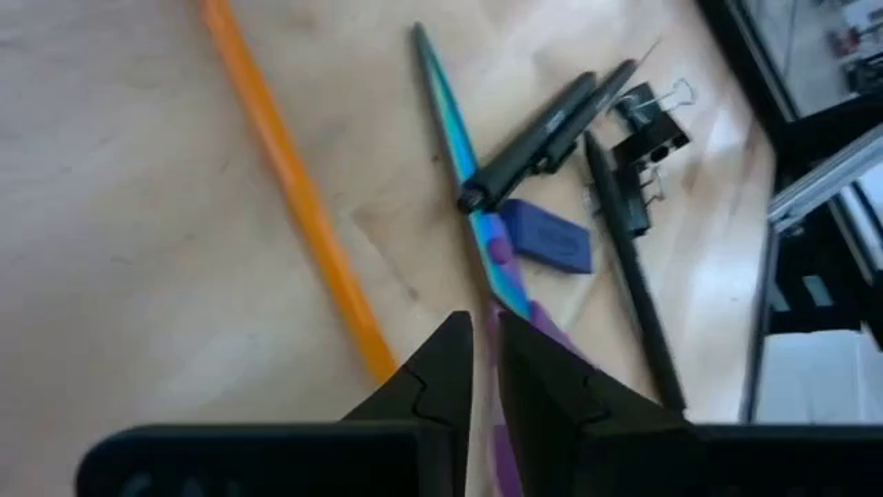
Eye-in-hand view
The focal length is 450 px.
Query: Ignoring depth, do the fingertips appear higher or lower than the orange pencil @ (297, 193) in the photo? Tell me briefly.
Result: In the photo, the fingertips appear lower than the orange pencil @ (297, 193).
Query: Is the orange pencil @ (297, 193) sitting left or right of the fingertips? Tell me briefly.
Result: Left!
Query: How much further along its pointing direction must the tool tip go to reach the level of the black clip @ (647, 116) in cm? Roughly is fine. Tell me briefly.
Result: 15 cm more.
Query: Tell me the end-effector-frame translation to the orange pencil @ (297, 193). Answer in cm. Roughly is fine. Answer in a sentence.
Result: You'd move 5 cm to the left, 3 cm up and 2 cm forward.
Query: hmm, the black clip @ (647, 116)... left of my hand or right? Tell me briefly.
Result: Right!
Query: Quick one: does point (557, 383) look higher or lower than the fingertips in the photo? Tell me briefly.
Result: Point (557, 383) is lower in the photo.
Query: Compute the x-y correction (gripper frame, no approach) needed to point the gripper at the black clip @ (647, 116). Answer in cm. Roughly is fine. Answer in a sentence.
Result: Move the gripper 10 cm to the right and 4 cm up.
